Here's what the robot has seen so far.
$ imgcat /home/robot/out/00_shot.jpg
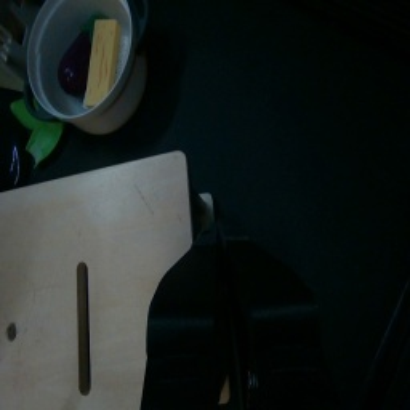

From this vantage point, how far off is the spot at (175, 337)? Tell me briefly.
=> Roughly 7.1 cm.
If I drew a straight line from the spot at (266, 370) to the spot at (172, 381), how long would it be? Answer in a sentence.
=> I get 2.6 cm.
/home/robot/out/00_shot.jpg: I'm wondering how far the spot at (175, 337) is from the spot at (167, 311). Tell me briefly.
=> 0.6 cm
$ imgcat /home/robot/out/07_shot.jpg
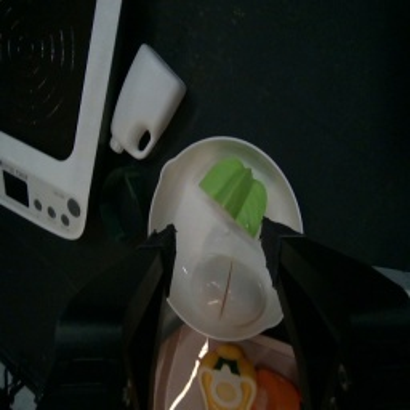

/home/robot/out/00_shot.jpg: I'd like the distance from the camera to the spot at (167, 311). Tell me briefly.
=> Looks like 7.3 cm.
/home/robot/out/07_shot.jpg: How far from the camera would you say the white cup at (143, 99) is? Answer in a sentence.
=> It's 19.7 cm away.
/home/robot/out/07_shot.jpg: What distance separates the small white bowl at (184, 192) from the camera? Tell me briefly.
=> 21.4 cm.
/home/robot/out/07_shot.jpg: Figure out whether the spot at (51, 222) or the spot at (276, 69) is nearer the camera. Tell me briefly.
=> Going with the spot at (276, 69).
